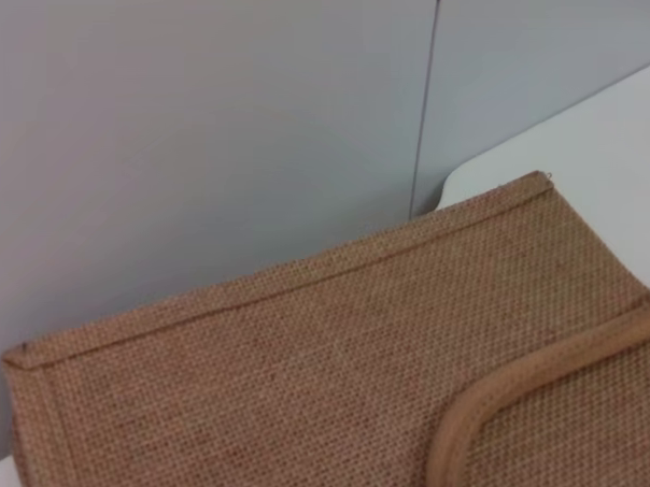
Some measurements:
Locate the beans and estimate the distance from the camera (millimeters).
I'd need a view that shows the beans, and this one doesn't.
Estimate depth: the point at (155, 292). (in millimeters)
289 mm
